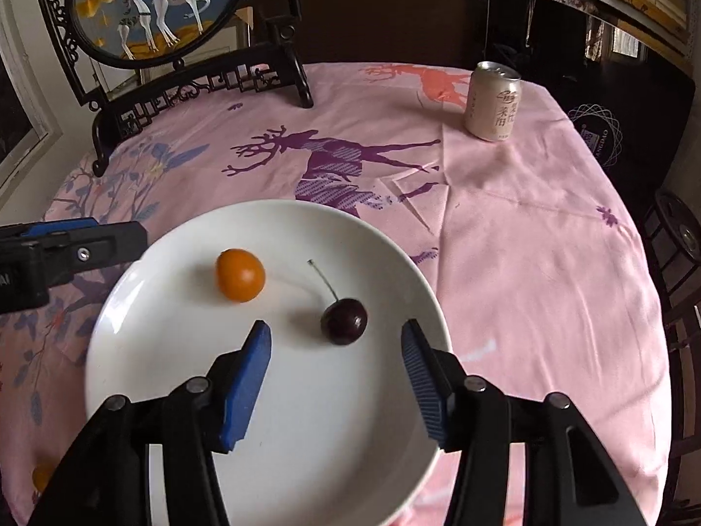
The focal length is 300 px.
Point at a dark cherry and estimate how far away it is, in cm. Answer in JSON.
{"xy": [343, 323], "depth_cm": 17.4}
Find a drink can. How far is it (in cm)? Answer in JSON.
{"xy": [495, 84], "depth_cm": 26.2}
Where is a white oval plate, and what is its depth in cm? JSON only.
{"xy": [335, 451], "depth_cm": 14.9}
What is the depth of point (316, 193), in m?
0.275
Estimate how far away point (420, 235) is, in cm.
23.9
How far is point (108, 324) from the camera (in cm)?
18.3
